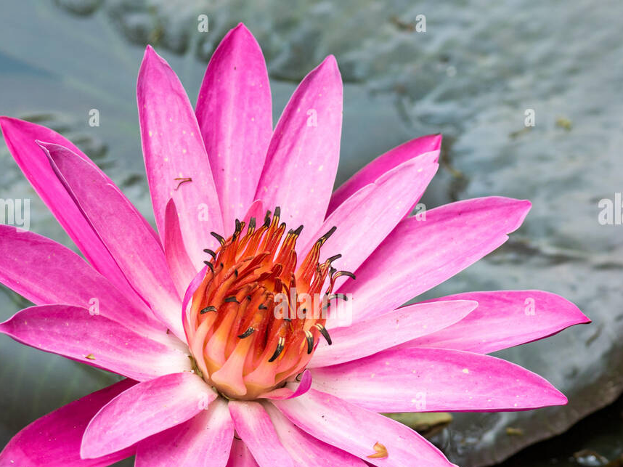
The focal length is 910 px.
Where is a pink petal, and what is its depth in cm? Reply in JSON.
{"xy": [436, 383], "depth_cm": 21.5}
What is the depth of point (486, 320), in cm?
22.4
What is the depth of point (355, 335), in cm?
22.6
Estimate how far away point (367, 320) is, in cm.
22.6
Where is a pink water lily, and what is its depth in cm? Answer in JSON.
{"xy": [263, 317], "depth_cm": 21.3}
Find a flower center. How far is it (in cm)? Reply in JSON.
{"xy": [260, 309], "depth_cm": 21.4}
